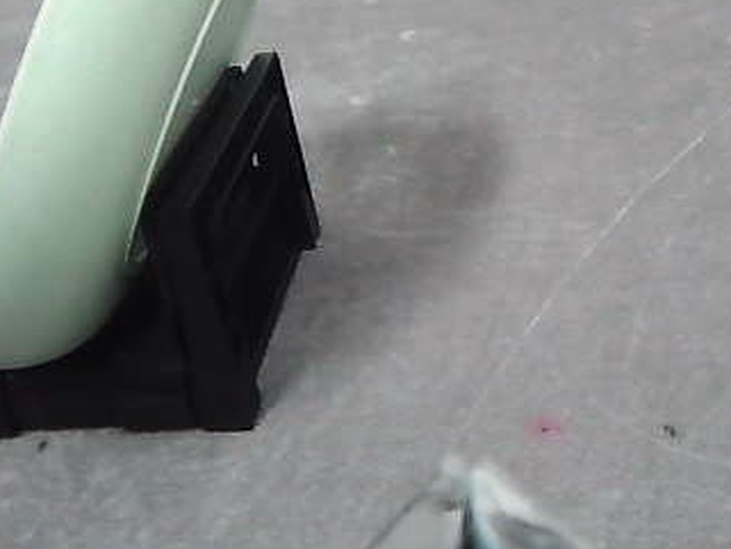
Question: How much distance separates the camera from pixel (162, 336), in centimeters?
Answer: 32.0 cm

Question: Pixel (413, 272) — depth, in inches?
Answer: 15.0 in

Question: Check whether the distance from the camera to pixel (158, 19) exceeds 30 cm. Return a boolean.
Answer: False

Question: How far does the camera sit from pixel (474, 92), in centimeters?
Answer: 50.4 cm

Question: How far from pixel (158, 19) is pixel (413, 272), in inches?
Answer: 6.4 in

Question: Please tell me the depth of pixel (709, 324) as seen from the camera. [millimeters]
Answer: 325 mm

